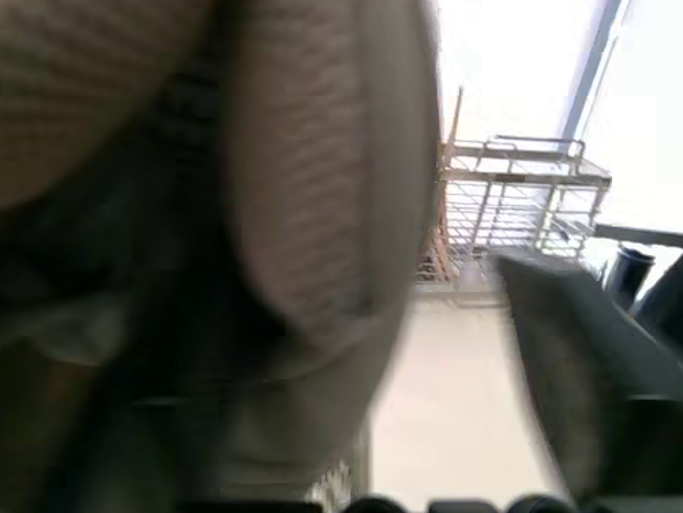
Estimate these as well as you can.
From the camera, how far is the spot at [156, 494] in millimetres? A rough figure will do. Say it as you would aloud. Seventy-three millimetres.
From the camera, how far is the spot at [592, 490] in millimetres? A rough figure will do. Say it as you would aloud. Seventy-nine millimetres.
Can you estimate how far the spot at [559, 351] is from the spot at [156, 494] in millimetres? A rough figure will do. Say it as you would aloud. Sixty-three millimetres.
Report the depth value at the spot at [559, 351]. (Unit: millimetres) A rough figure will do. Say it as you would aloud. Eighty-three millimetres.
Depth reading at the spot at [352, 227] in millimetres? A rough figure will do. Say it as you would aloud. Sixty-eight millimetres.
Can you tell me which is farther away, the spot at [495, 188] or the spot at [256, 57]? The spot at [495, 188].
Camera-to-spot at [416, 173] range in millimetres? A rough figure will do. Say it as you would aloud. Seventy-one millimetres.
